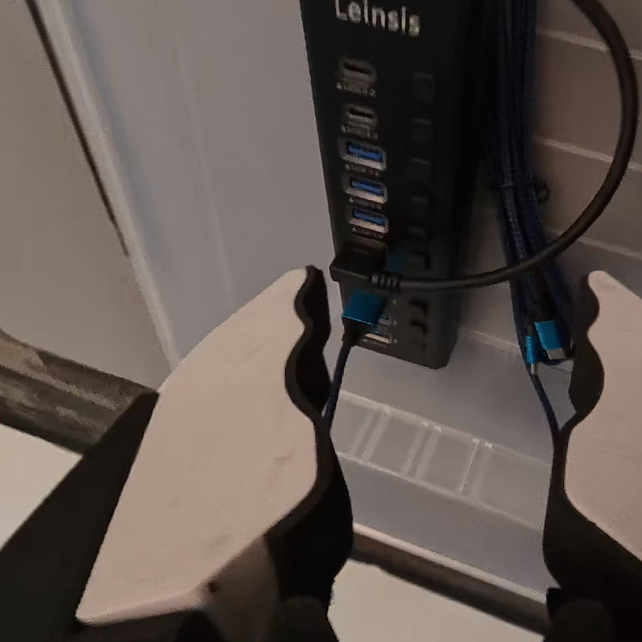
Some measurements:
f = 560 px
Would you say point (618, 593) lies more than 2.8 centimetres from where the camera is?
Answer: yes
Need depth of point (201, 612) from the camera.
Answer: 6.7 centimetres
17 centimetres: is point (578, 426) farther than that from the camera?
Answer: no
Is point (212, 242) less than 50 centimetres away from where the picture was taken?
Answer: yes
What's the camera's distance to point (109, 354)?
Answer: 44.9 centimetres
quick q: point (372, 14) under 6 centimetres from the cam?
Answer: no
